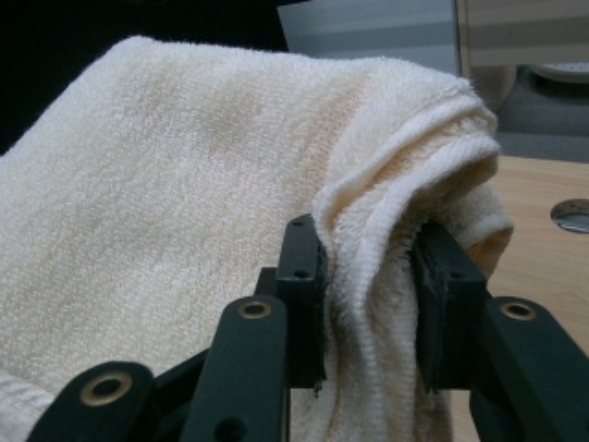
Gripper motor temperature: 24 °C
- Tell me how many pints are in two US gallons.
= 16 pints
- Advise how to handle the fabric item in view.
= Pinch several layers firmly and lift slowly.
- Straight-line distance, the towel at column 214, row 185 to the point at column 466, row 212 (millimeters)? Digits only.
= 61
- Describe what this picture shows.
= A black two-fingered gripper is pinching the folded edge of a cream-colored terry towel, with a light wood surface visible on the right.
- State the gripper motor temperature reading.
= 24 °C
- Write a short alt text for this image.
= Robot gripper holding a cream terry towel by its folded edge.
